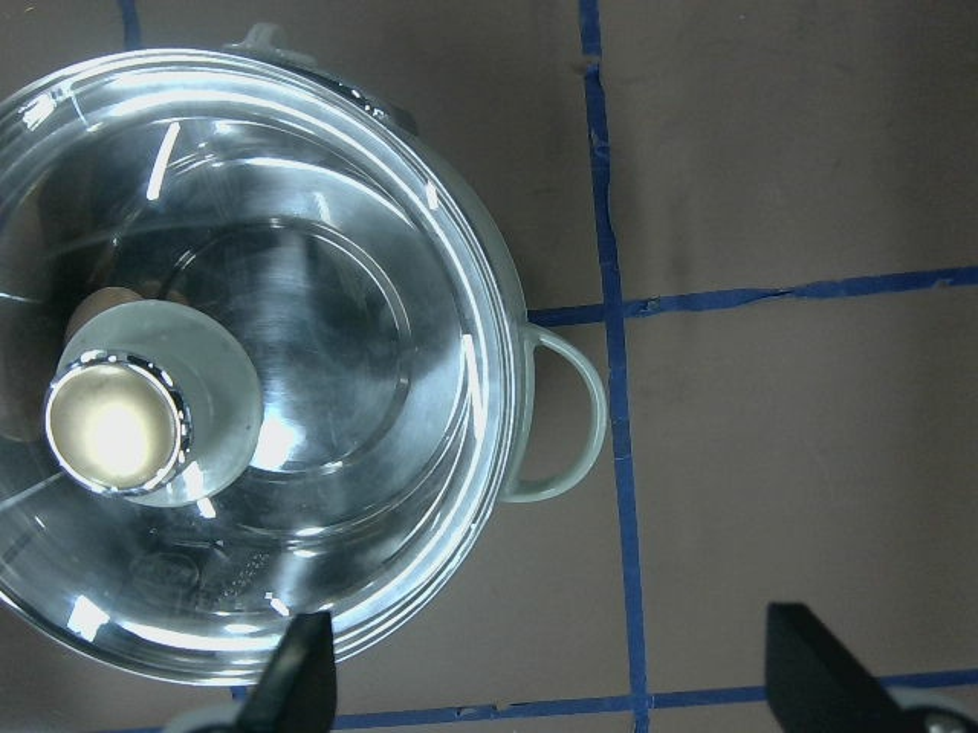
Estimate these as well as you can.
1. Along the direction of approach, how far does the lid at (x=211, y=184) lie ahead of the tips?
174 mm in the pointing direction.
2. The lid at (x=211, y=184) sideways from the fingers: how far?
Probably 140 mm to the left.
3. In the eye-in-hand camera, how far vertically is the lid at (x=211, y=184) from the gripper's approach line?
Target offset 126 mm up.
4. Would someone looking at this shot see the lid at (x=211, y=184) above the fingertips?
Yes.
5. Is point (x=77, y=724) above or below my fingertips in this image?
Point (x=77, y=724) appears below the fingertips in the image.
